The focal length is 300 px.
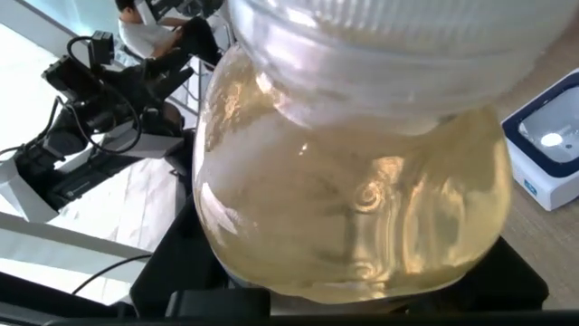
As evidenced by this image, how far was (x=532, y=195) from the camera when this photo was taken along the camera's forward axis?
1.032ft

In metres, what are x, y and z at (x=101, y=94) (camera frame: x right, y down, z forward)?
(-0.276, -0.096, 0.434)

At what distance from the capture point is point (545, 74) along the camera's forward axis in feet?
1.300

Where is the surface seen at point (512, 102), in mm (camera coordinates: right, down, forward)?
(306, -78, 404)

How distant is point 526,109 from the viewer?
326 millimetres

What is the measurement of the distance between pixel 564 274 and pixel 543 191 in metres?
0.084

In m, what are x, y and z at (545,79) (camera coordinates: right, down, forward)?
(0.341, -0.107, 0.394)

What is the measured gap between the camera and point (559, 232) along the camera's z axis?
30.7 cm

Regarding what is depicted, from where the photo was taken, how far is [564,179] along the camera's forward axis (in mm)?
277

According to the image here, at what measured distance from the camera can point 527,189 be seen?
31.7 cm

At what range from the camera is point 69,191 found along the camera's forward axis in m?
0.503

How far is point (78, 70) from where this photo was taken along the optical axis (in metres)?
0.409

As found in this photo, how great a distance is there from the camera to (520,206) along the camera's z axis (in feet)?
1.107
